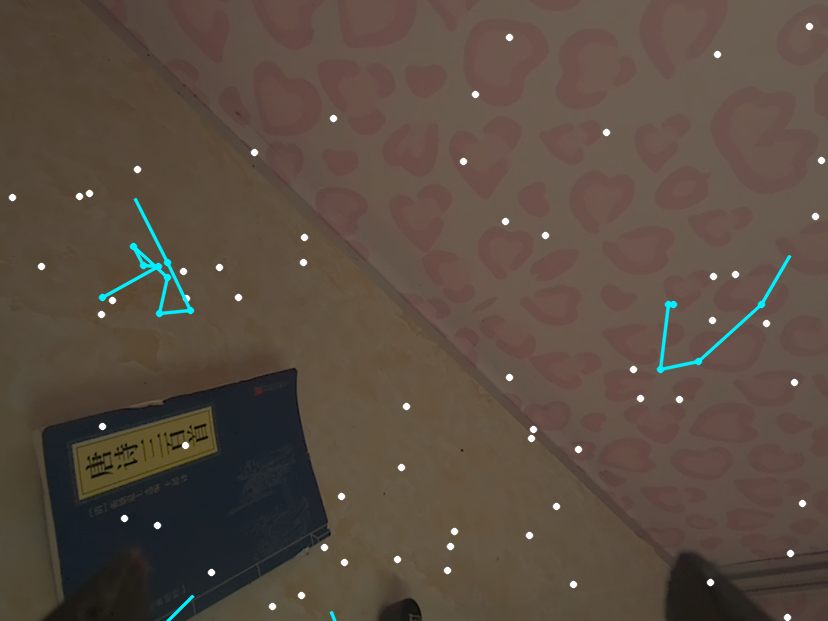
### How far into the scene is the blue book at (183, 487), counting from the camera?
36.5 cm.

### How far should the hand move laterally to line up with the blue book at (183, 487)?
14.2 cm left.

